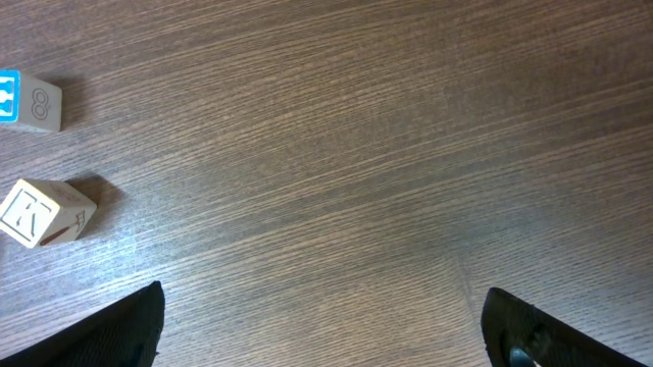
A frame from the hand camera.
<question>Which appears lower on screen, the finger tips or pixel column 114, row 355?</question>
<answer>Pixel column 114, row 355</answer>
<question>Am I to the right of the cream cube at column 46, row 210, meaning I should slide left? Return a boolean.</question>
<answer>True</answer>
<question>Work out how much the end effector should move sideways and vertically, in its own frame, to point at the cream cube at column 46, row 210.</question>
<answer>Left: 157 mm, then down: 20 mm</answer>
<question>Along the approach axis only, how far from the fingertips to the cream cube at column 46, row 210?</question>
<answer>About 88 mm</answer>
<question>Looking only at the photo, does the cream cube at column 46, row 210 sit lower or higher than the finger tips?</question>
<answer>Higher</answer>
